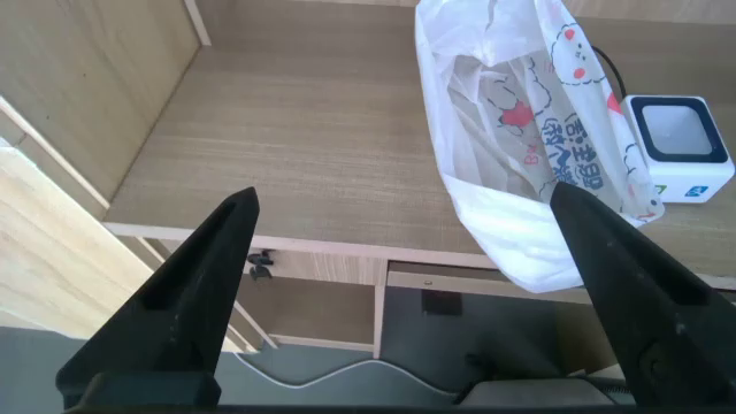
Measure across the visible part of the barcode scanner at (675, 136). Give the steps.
Physical size ≈ 12.9 cm
Edges: (657, 95), (705, 201)
Size in pixels = √((705 - 657)² + (201 - 95)²) = 116 px
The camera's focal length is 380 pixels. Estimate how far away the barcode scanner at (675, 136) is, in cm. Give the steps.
Distance from the camera = focal length · physical size / size in pixels = 380 · 12.9 / 116 = 42.3 cm
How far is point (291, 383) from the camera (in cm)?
96.9
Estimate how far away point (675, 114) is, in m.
0.420
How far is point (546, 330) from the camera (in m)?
1.039
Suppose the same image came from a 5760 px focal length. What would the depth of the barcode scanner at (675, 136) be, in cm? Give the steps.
Distance from the camera = focal length · physical size / size in pixels = 5760 · 12.9 / 116 = 640.6 cm
